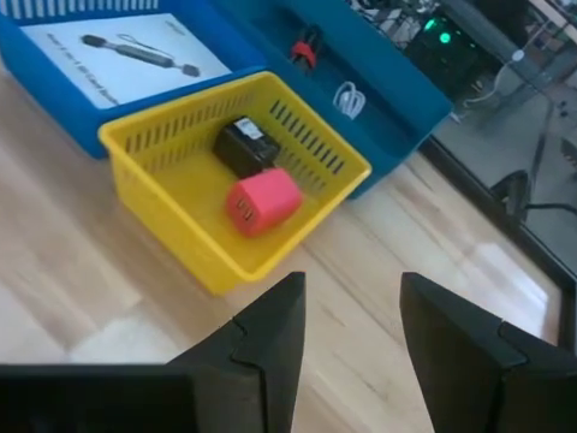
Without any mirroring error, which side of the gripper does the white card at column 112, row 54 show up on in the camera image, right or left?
left
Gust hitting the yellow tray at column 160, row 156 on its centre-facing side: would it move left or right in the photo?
left
